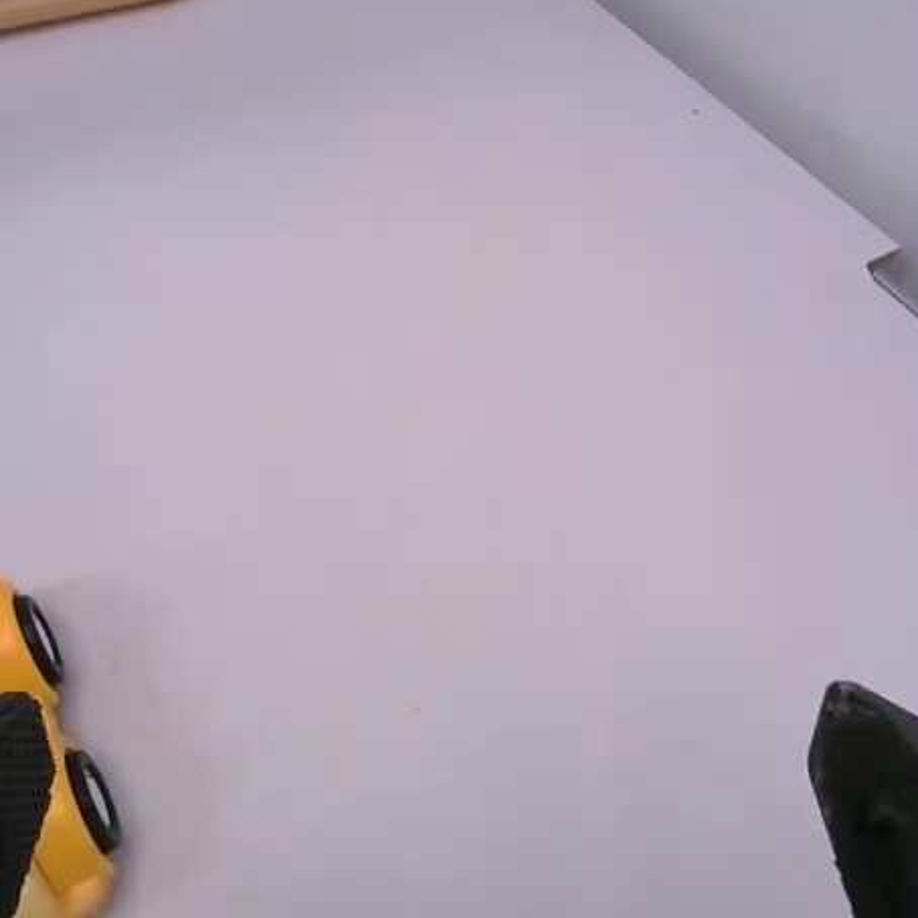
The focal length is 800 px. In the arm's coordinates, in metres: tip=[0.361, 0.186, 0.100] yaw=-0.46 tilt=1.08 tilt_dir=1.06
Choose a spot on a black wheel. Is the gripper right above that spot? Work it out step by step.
Black wheel: pixel (89, 787)
Going straight down, the gripper lands at: (383, 882)
Error right in the image ≈ -0.075 m
Error up in the image ≈ 0.018 m
Image right, in the arm's axes = (cos(yaw), sin(yaw)) = (cos(-0.46), sin(-0.46)) = (0.896, -0.444)
Image up, in the arm's axes = (-sin(yaw), cos(yaw)) = (0.444, 0.896)
Move = error right × image right + error up × image up = -0.075 × (0.896, -0.444) + 0.018 × (0.444, 0.896) = (-0.059, 0.049) m
Goal = tip + move = (0.361, 0.186) + (-0.059, 0.049) = (0.302, 0.235) m
Distance to move = √((-0.059)² + 0.049²) = 0.077 m
Lined up (within 0.02 m)? 0.077 ≥ 0.02, so no
